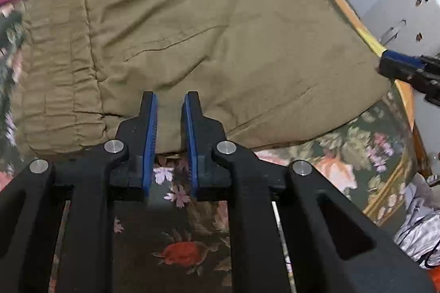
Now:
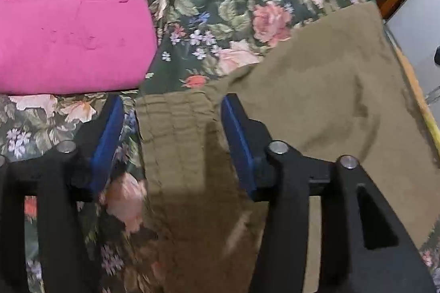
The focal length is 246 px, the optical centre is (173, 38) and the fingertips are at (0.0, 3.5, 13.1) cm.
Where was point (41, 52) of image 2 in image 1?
out of view
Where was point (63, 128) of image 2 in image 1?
out of view
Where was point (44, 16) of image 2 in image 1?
out of view
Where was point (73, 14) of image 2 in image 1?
out of view
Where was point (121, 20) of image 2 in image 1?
out of view
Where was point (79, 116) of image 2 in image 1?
[2, 11]
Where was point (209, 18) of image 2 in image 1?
out of view
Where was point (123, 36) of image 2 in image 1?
out of view
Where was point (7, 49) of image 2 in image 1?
out of view
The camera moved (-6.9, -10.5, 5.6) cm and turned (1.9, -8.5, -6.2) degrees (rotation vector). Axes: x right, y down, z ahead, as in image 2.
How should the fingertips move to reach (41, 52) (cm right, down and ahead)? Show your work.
Same point in image 1: out of view, so can't triangulate
Depth ≈ 21.9 cm
Right of the camera ≈ -13.1 cm
Down from the camera ≈ 1.4 cm
From the fingertips = (right, down, depth) - fingertips = (-13.1, 1.4, 21.9) - (0.0, 3.5, 13.1) = (-13.1, -2.1, 8.8) cm
Is that point where the fingertips would close? no
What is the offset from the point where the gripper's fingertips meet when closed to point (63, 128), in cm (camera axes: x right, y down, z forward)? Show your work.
Same point in image 1: out of view, so can't triangulate
Depth ≈ 17.6 cm
Right of the camera ≈ -8.9 cm
Down from the camera ≈ 7.3 cm
From the fingertips = (right, down, depth) - fingertips = (-8.9, 7.3, 17.6) - (0.0, 3.5, 13.1) = (-8.9, 3.8, 4.5) cm
Is that point where the fingertips would close? no
